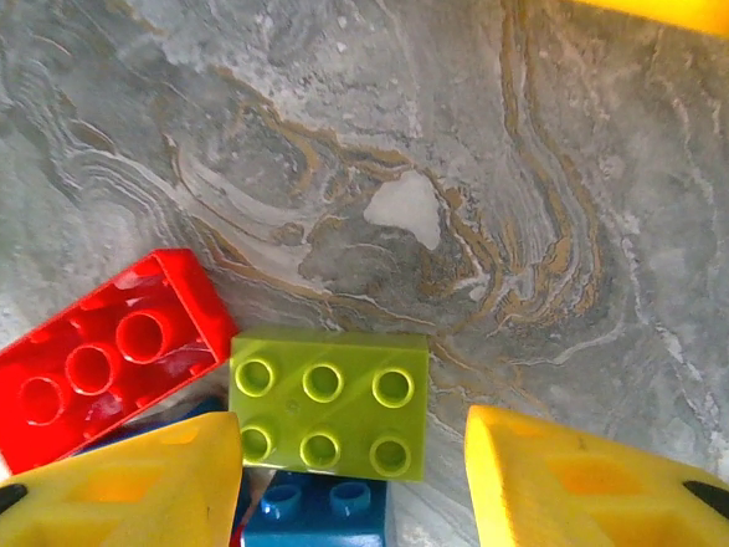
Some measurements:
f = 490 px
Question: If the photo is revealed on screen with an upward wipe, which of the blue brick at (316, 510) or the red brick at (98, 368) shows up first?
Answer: the blue brick

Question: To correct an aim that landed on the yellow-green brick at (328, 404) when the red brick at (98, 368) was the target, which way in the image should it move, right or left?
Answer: left

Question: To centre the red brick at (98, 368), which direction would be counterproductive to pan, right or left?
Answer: right

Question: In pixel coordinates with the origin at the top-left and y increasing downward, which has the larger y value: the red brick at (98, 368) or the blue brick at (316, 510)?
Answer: the blue brick

